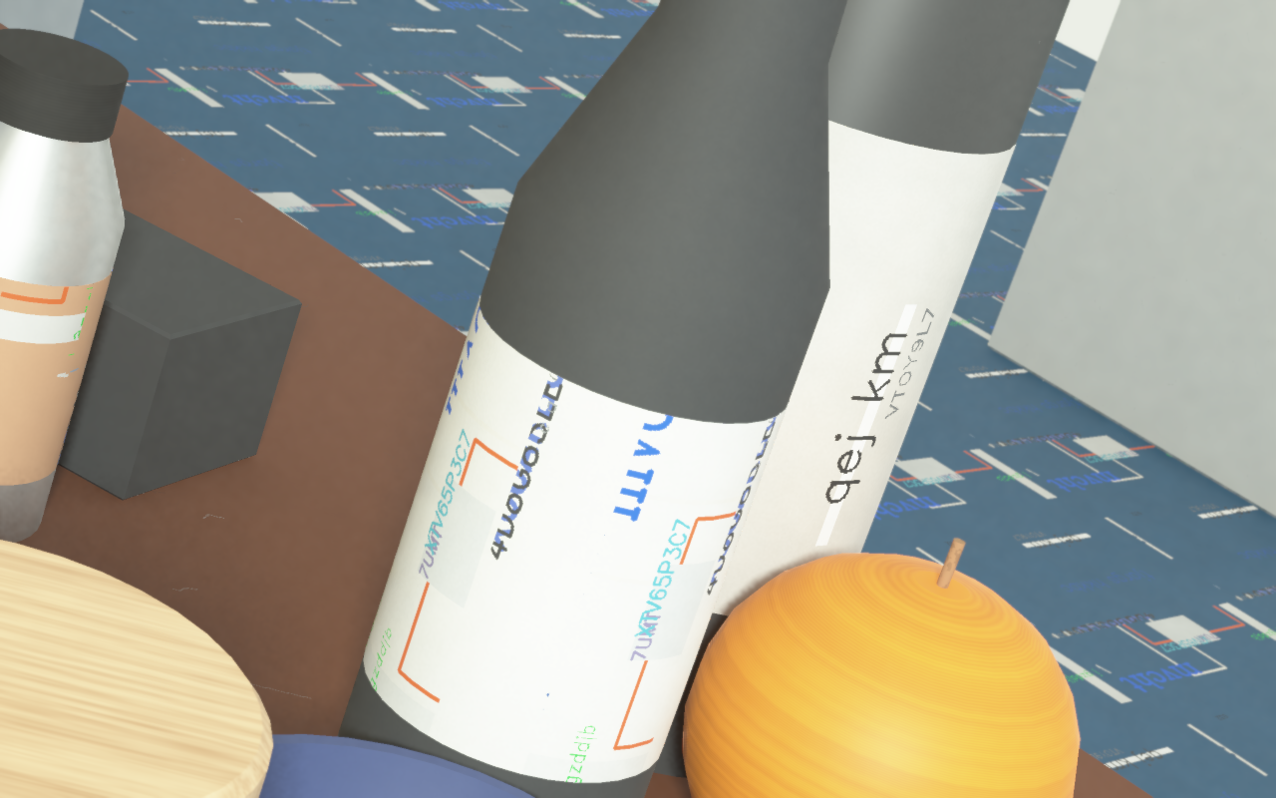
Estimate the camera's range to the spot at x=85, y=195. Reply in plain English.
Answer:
About 0.68 m.
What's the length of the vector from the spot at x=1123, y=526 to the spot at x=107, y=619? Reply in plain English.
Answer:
Roughly 3.03 m.
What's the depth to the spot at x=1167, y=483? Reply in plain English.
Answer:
3.61 m.
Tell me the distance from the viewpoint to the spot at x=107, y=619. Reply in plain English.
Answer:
About 0.46 m from the camera.
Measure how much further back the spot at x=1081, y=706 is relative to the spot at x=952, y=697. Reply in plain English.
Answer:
Close to 2.32 m.
